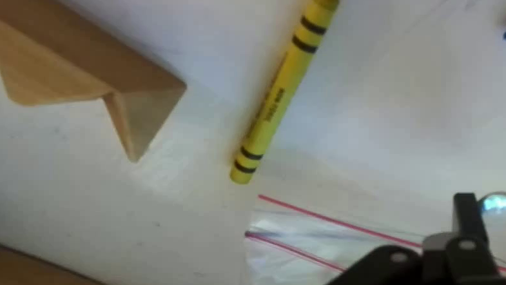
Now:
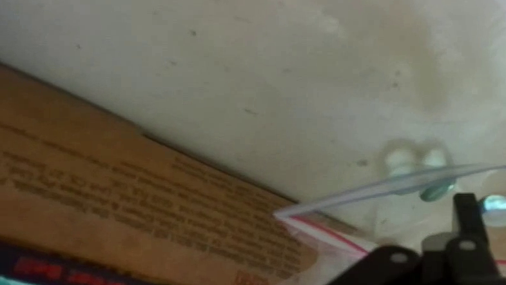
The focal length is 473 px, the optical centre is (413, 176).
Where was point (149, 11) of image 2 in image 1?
[125, 213]
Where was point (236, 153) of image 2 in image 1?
out of view
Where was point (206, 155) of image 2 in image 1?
out of view
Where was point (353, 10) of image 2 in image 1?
[279, 209]
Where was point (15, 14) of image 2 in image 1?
[24, 217]
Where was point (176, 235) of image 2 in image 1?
out of view
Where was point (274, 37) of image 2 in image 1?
[219, 226]
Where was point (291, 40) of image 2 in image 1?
[232, 228]
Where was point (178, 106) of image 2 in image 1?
[141, 271]
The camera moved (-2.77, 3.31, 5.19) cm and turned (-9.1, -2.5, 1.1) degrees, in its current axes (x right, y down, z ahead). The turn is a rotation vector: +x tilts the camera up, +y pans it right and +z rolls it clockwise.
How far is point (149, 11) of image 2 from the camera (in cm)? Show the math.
Match in image 1: (125, 213)
Lens distortion: small
Corrected for the turn = (125, 213) rotated by (9.1, 2.5, -1.1) degrees = (153, 143)
Shift in y = 143 - 11 = 132 px
Pixels from centre = 143 - 176 = -33 px
Depth = (focal length * move down - pixels from centre * move ahead) / shift = (473 * 3.31 - (-33) * 5.19) / 132 = (1565.63 - (-171.27)) / 132 = 1736.9 / 132 = 13.2 cm
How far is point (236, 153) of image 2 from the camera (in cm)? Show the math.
Match in image 1: out of view, so can't triangulate
Estimated depth ≈ 17.5 cm
